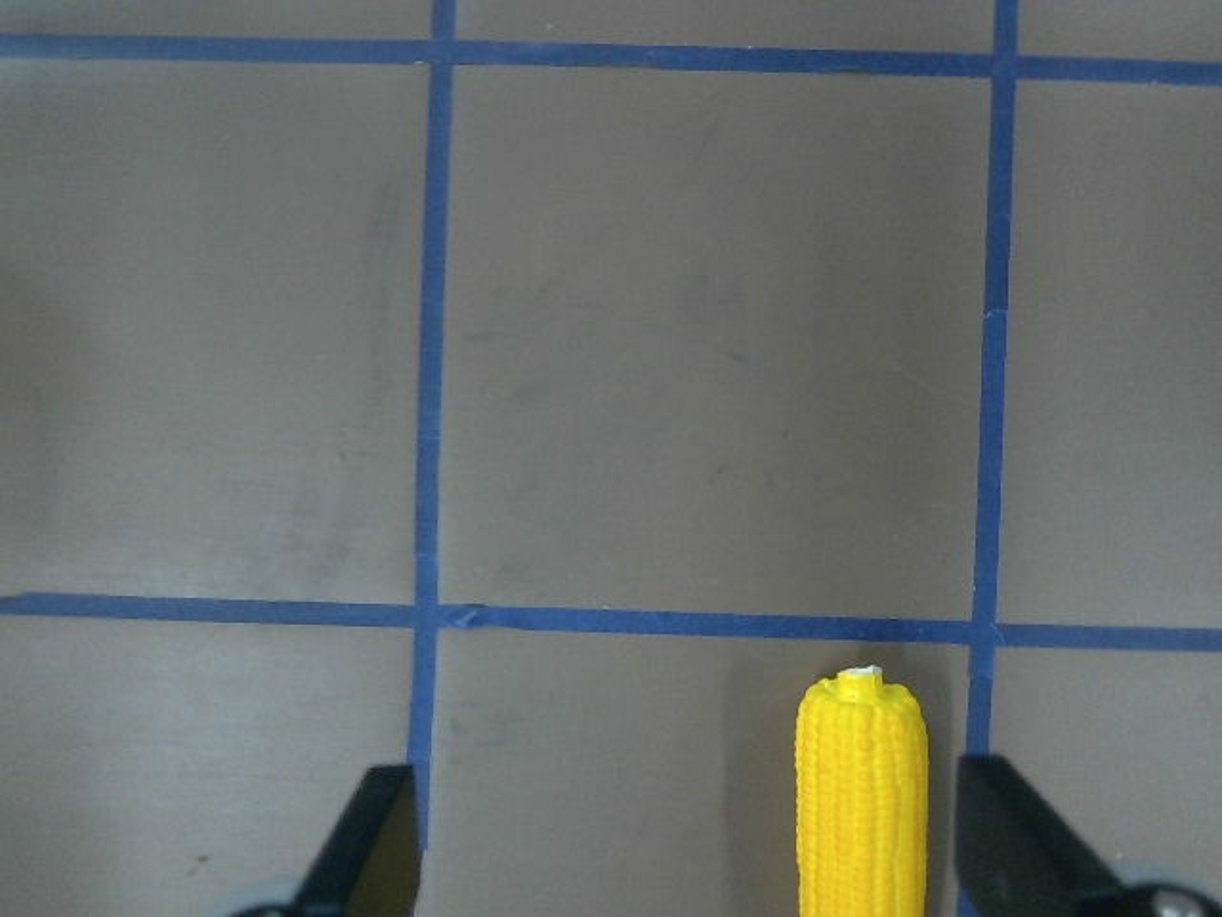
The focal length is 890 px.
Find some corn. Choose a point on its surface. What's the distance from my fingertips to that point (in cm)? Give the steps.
Where the fingertips would meet: pixel (681, 781), depth ≈ 16.0 cm
Corn: pixel (863, 746), depth ≈ 33.1 cm
Forward = object depth - fingertip depth = 33.1 - 16.0 = 17.1 cm
Right of the fingertips ≈ 8.1 cm
Down from the fingertips ≈ 4.8 cm
Distance = √(forward² + right² + down²) = √(17.1² + 8.1² + 4.8²) = 19.5 cm
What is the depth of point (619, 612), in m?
0.375
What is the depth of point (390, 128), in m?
0.367
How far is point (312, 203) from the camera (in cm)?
36.8
